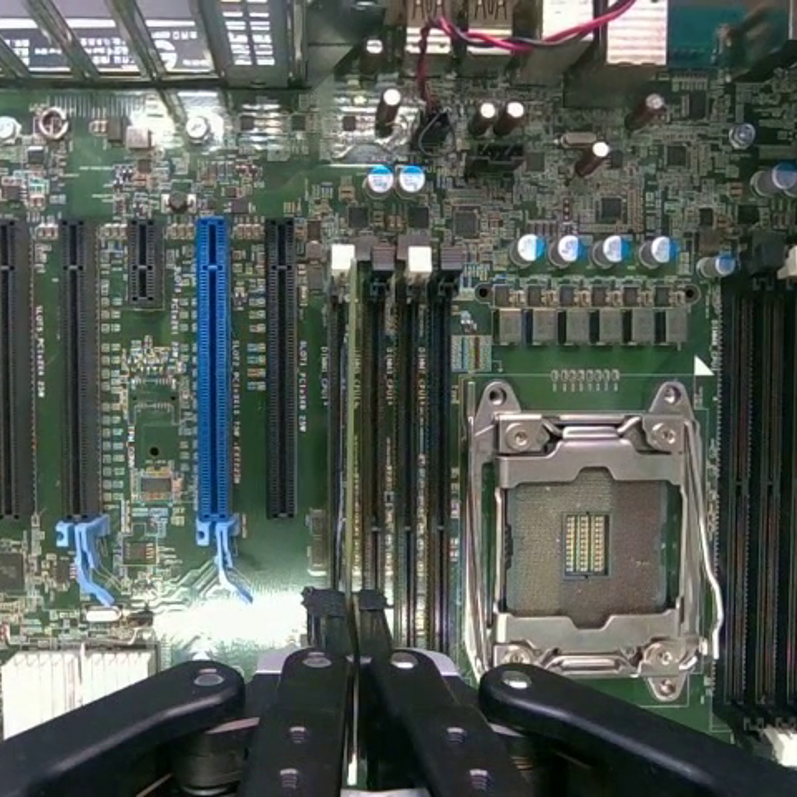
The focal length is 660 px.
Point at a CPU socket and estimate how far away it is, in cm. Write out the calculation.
Position in the image: (588, 547)
Edge pixels: (591, 674), (594, 411)
Span in the image = √((594 − 591)² + (674 − 411)²) = 263 px
Actual span ≈ 8.3 cm
Depth = focal length × actual span / span in the image = 660 × 8.3 / 263 = 20.8 cm
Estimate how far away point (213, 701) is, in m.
0.094
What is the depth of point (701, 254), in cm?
20.7
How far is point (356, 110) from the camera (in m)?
0.203
